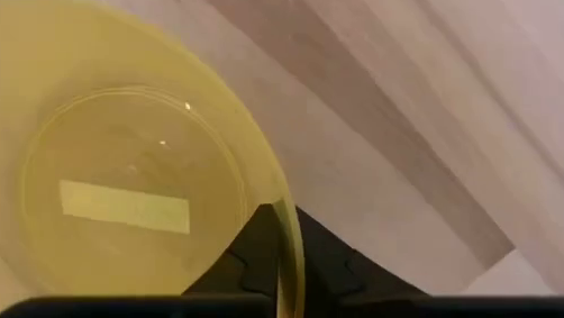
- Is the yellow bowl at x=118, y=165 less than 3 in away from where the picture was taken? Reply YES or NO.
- NO.
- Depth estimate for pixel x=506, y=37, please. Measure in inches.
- 5.1 in.
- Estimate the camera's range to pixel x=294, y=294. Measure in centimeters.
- 9.3 cm.
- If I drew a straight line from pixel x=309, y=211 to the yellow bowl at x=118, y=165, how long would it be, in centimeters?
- 7.1 cm.
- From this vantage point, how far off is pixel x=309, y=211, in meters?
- 0.135 m.
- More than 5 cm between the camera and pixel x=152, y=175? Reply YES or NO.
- YES.
